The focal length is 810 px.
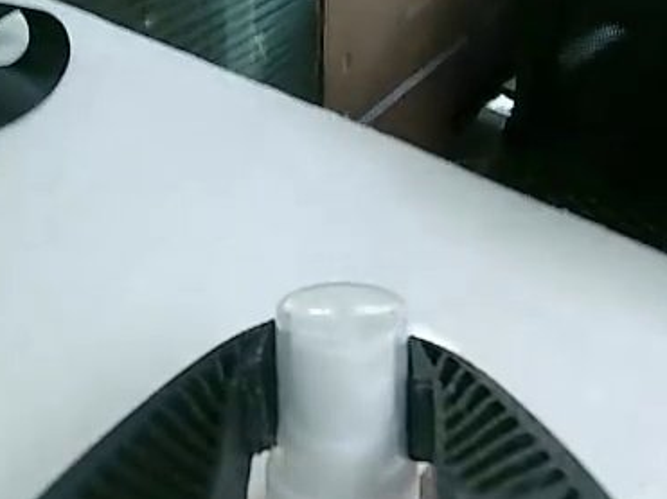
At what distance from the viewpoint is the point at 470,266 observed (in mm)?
480

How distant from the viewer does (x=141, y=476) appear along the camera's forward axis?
10.0 cm

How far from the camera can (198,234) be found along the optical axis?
0.487 m

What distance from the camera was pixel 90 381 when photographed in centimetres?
39.7

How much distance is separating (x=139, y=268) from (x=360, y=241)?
0.427 feet

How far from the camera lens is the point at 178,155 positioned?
54.6 cm

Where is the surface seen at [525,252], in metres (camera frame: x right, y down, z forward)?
(0.118, 0.002, 0.492)

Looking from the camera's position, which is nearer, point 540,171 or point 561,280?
point 561,280

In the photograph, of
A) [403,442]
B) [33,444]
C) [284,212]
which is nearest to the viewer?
[403,442]

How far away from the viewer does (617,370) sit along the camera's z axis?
1.392 ft

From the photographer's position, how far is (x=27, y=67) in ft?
1.943

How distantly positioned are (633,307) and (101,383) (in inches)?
11.50

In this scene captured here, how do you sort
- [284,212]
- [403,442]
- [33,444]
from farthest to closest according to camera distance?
[284,212]
[33,444]
[403,442]

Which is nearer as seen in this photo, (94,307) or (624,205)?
(94,307)

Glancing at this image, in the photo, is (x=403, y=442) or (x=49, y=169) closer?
(x=403, y=442)

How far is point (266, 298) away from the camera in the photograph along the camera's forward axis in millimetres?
449

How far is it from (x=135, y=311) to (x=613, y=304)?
0.877ft

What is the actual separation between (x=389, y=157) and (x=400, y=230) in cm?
7.9

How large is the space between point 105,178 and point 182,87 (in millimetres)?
123

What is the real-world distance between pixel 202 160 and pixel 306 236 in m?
0.102

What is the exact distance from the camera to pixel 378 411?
5.25 inches

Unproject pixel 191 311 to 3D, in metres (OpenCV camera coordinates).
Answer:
(-0.076, 0.033, 0.438)

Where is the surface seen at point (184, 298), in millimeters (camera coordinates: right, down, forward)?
(-81, 27, 445)
